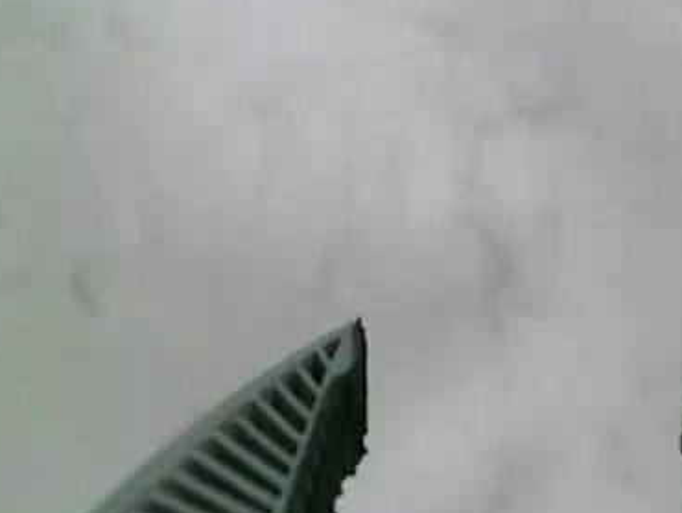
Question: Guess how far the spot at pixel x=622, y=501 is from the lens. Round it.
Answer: Approx. 0.15 meters.

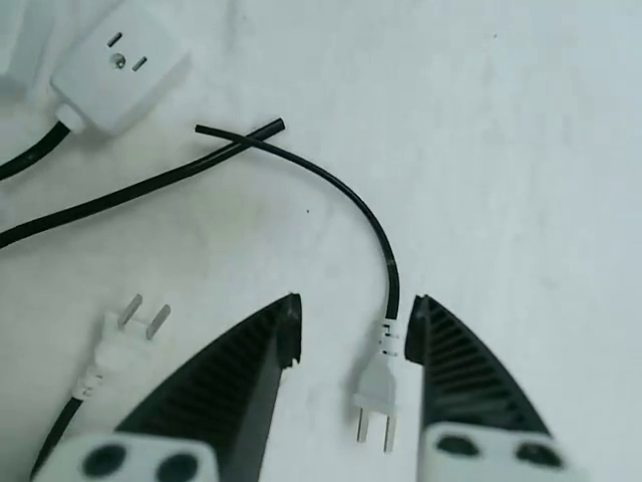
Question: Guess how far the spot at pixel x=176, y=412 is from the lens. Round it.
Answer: Approx. 0.09 meters.

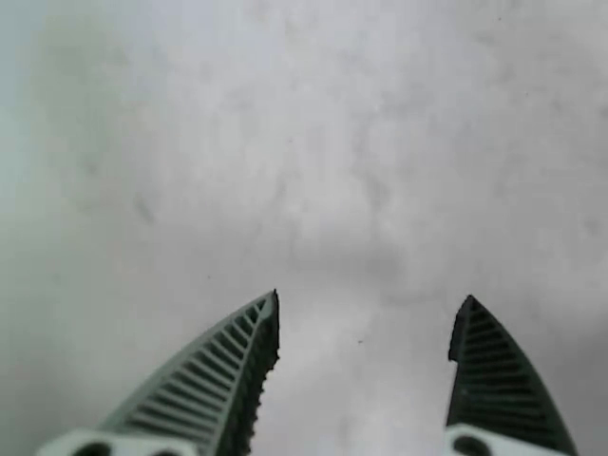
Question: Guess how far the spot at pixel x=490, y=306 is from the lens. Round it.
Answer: Approx. 0.14 meters.

